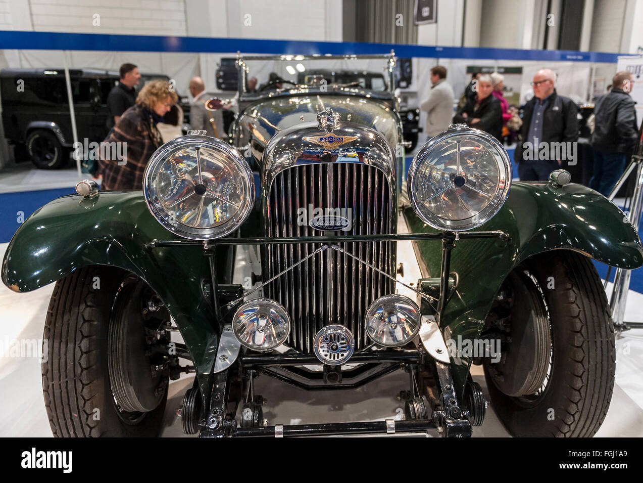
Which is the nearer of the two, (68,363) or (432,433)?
(68,363)

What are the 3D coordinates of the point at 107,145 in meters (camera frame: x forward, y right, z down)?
(3.67, -1.69, -0.76)

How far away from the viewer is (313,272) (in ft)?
6.16

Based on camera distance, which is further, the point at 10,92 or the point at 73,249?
the point at 10,92

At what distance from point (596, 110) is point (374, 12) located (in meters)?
5.49

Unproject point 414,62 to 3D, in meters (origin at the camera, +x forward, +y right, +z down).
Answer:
(7.63, 1.54, -2.96)

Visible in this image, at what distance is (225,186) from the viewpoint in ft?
5.18

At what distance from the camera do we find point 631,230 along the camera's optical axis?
1.72 metres

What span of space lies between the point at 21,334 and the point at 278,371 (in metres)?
2.14

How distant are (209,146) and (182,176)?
146 mm

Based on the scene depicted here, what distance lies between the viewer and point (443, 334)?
1896mm

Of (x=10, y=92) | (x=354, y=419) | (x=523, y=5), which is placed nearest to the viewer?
(x=354, y=419)

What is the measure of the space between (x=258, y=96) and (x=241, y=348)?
217 centimetres

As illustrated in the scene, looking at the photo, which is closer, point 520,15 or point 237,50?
point 237,50

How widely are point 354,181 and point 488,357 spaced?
1.02 meters

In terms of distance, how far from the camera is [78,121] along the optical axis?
6.37 m

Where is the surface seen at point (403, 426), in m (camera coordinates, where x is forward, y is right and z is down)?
(1.64, 0.29, 0.66)

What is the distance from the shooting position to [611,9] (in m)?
9.23

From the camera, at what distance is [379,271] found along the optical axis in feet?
5.68

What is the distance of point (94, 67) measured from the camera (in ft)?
19.4

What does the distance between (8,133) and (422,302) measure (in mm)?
6003

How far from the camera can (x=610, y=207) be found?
178cm

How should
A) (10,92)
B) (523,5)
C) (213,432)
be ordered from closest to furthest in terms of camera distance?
(213,432) < (10,92) < (523,5)
